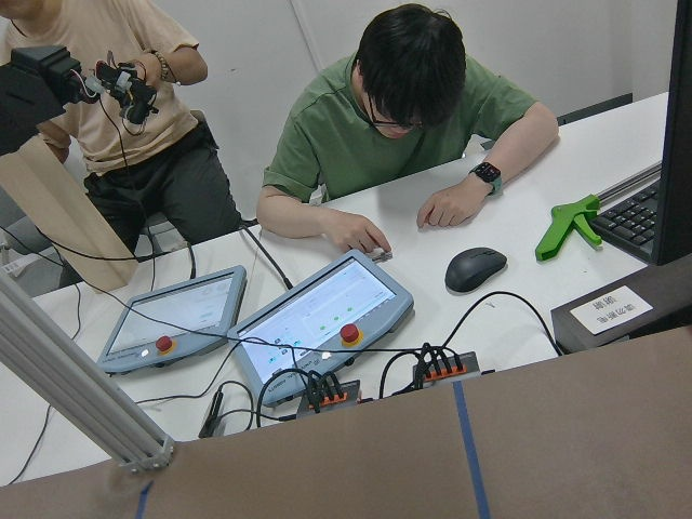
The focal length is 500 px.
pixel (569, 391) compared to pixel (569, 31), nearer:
Pixel (569, 391)
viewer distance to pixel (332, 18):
208cm
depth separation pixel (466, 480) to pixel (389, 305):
33cm
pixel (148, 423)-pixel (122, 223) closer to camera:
Pixel (148, 423)
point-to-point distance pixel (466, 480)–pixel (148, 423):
38cm
